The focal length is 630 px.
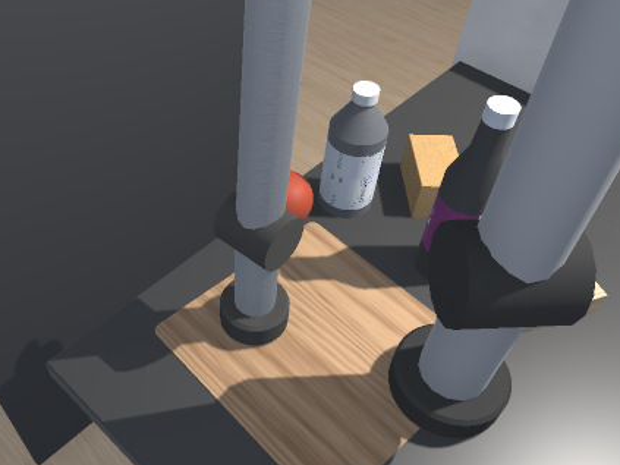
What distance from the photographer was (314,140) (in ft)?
7.646

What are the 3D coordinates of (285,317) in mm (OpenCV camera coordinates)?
(-28, 90, 659)

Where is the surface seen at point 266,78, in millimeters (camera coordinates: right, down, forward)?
(-32, -108, 446)

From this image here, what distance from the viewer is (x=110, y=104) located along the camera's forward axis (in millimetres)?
1000

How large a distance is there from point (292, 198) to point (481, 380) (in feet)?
0.968

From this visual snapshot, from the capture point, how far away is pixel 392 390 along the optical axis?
63.9 centimetres

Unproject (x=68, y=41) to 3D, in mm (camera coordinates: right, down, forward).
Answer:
(-346, -271, 873)

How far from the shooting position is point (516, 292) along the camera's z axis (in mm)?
479

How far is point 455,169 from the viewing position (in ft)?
2.162

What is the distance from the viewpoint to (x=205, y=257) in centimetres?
74.6

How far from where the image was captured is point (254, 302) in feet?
2.078

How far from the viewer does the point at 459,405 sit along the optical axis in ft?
1.992

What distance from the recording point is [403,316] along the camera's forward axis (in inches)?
28.18
